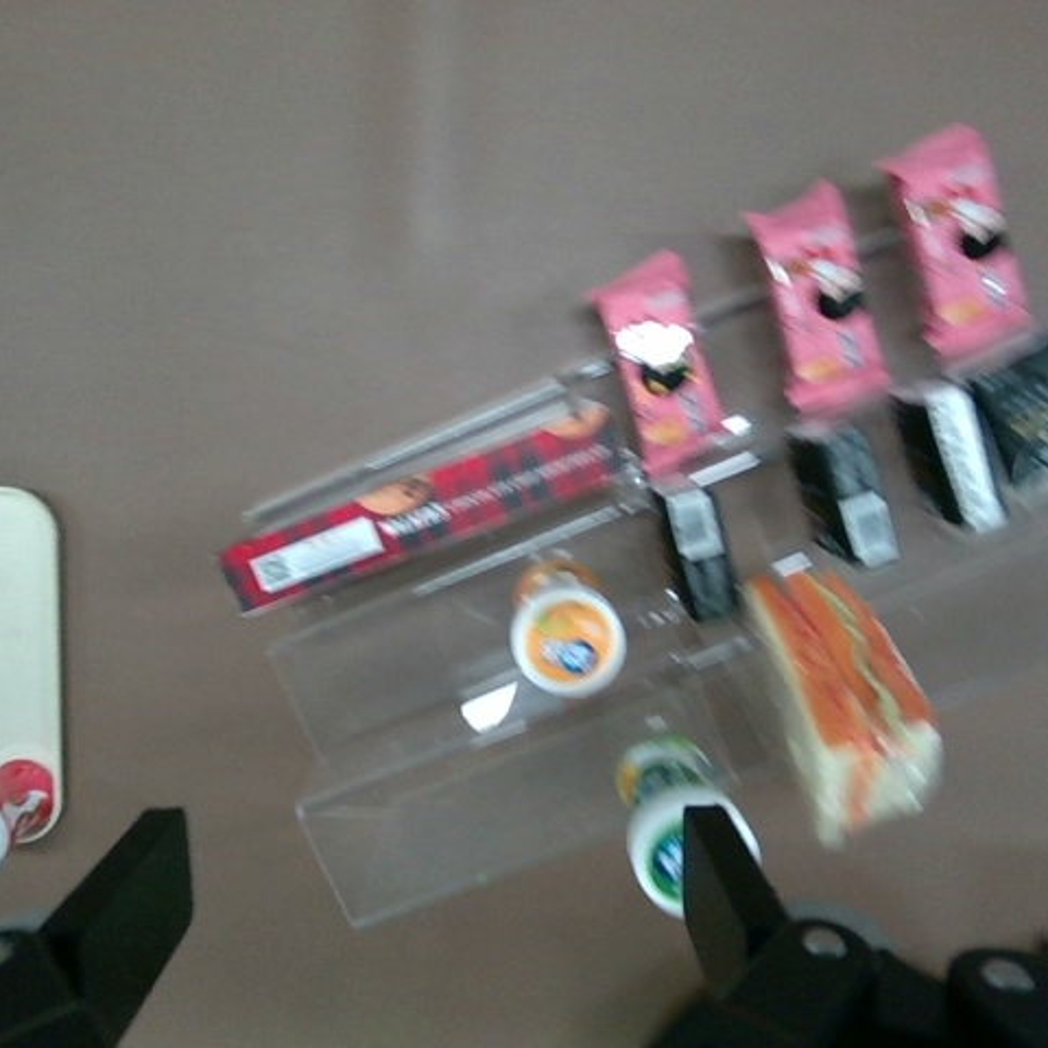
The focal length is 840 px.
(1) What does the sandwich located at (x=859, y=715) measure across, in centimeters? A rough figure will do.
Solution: approximately 6cm
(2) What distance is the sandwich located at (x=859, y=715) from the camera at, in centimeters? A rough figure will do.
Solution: approximately 35cm
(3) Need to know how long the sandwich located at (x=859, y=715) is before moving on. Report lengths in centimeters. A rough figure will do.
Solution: approximately 12cm
